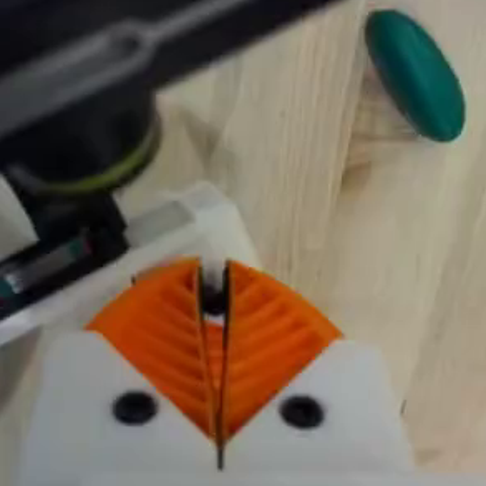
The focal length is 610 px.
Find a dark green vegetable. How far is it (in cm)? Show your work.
Position in the image: (415, 70)
Edges: (373, 11), (457, 137)
Size in the image = sqrt((457 - 373)^2 + (137 - 11)^2) = 151 px
Real size ≈ 9.1 cm
Distance from the camera = focal length * real size / size in the image = 610 * 9.1 / 151 = 36.8 cm
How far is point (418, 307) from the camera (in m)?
0.438
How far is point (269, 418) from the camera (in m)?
0.111
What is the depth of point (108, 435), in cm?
10.7
